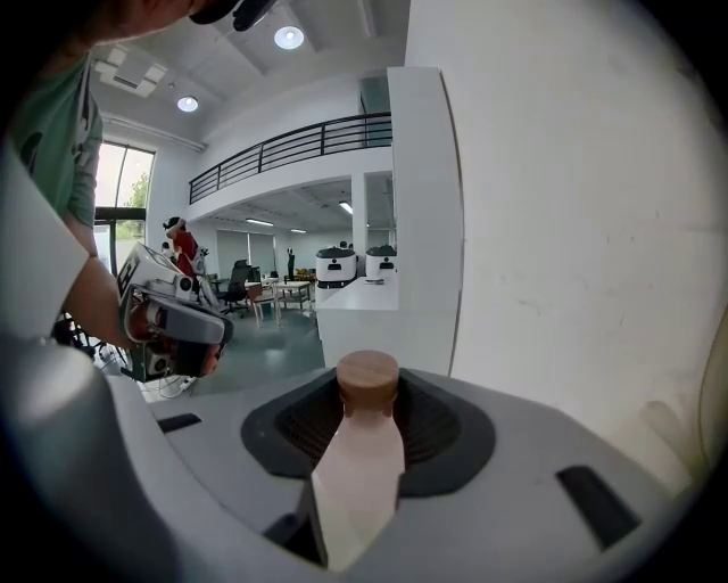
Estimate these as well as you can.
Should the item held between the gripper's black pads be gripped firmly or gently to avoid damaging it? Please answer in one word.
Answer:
Gently
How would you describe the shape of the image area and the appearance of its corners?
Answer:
The image has a rounded, fisheye-like view with dark corners.
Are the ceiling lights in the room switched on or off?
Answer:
Switched on
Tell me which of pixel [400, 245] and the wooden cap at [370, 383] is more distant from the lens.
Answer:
pixel [400, 245]
